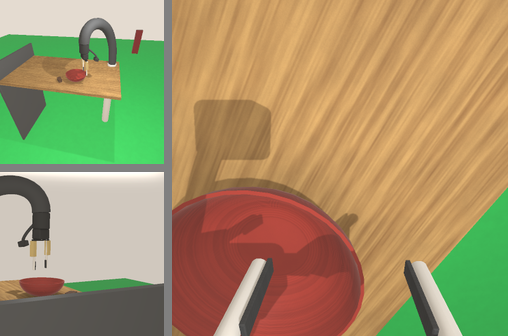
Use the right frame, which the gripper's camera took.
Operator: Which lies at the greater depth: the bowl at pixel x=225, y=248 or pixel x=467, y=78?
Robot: The bowl at pixel x=225, y=248
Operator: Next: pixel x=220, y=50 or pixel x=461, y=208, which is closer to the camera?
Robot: Pixel x=220, y=50
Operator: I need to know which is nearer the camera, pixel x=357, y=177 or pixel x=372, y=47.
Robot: Pixel x=372, y=47
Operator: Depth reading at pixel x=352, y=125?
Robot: 180 mm
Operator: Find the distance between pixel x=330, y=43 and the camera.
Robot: 160 mm
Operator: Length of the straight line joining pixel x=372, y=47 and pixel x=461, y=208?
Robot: 173 mm
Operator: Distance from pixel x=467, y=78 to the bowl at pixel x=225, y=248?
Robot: 278 mm
